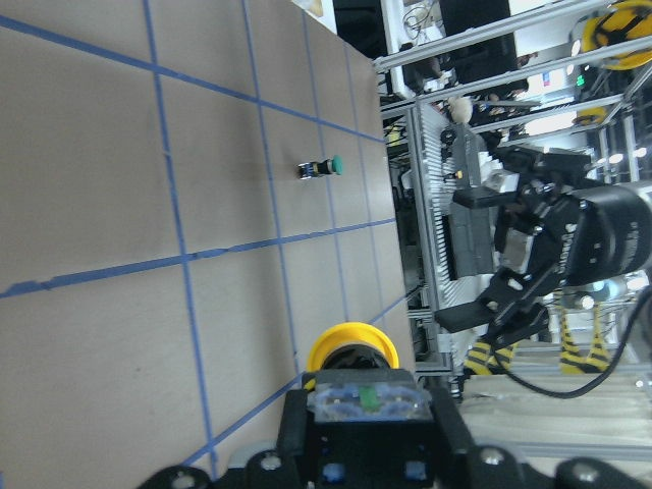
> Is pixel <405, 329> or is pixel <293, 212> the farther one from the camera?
Pixel <405, 329>
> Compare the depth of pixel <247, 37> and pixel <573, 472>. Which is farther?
Pixel <247, 37>
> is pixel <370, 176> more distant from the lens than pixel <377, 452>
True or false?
True
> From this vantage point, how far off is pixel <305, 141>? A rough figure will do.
Approximately 95cm
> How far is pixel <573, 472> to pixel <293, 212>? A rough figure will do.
Approximately 79cm
